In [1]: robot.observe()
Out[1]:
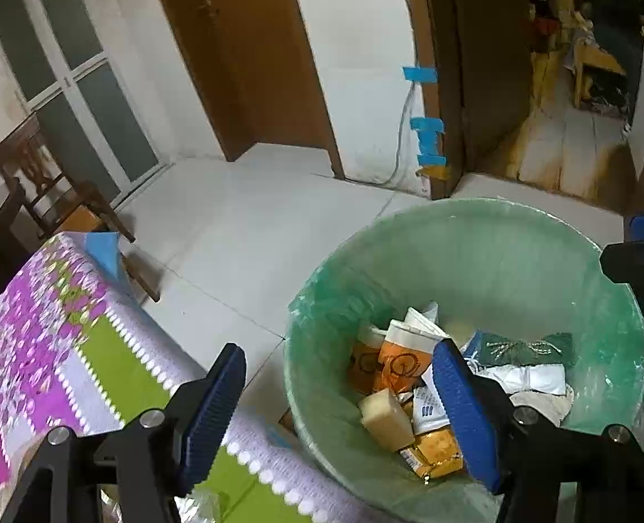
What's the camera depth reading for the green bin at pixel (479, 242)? Somewhere near 28 cm.
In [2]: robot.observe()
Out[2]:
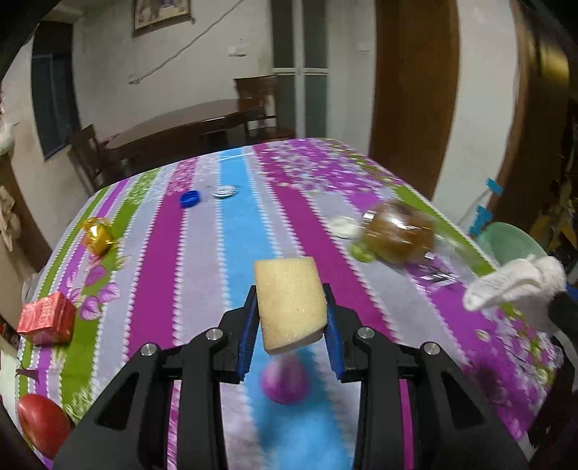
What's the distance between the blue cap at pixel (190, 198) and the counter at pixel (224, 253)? 16 cm
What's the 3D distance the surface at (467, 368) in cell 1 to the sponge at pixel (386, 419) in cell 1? It comes to 18 cm.
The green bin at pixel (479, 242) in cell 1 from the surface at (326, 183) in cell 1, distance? I get 139 cm.
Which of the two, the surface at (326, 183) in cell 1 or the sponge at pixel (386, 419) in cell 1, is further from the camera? That would be the surface at (326, 183) in cell 1.
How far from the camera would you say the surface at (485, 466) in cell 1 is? Roughly 6 cm.
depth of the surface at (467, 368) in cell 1 I'd say 9 cm.
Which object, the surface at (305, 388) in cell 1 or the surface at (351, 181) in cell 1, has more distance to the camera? That's the surface at (351, 181) in cell 1.
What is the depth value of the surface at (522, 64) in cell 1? Looks like 143 cm.
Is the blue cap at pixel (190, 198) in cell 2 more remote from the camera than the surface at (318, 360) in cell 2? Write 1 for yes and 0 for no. 1
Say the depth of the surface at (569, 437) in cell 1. 6 cm or so.
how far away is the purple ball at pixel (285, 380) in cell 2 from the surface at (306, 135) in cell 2 The distance is about 262 cm.
